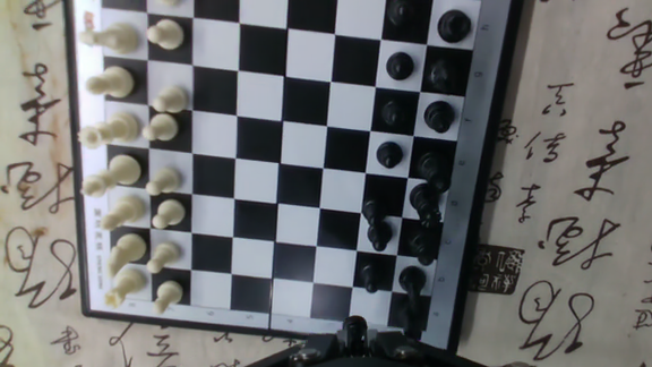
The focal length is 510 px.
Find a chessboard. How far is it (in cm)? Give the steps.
Pixel: (283, 119)
Endpoints: (76, 174), (479, 174)
Apparent span = 479 - 76 = 403 px
True span ≈ 21.3 cm
Distance = focal length * true span / apparent span = 510 * 21.3 / 403 = 27.0 cm
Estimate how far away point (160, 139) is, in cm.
26.0
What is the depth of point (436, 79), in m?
0.239
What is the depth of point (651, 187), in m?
0.280
